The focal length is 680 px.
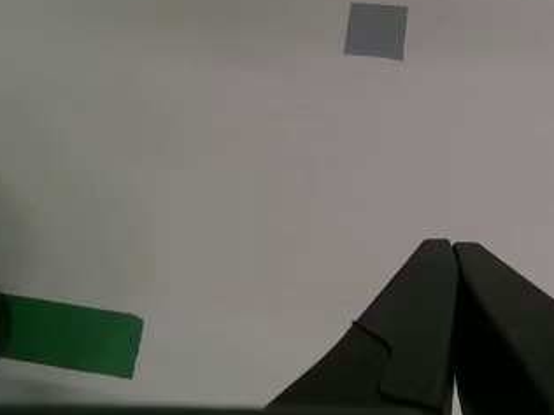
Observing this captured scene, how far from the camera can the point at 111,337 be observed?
0.304 m

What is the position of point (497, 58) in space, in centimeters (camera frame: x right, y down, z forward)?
(9.5, -6.5, 28.0)

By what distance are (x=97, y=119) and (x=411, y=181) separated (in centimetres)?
14.2

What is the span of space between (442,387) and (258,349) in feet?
0.761

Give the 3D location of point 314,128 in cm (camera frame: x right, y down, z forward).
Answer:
(1.6, -3.4, 29.3)

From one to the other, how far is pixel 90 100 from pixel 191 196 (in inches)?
2.57

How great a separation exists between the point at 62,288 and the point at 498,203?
188 millimetres

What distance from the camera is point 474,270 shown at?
90 mm

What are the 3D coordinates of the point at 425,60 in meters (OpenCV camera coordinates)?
(0.064, -0.064, 0.287)

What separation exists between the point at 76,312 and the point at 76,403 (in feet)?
0.121

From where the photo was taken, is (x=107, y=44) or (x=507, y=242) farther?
(x=107, y=44)

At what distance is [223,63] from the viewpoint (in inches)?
12.00

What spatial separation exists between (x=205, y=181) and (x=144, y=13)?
8.4 cm

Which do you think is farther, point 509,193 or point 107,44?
point 107,44

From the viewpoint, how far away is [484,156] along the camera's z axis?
277 mm

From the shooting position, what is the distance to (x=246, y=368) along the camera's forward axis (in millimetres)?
290

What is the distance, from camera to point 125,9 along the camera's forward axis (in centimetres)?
31.8

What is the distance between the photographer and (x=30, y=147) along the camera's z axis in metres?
0.319

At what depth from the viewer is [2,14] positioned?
330 mm

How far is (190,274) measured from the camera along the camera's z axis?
0.978ft
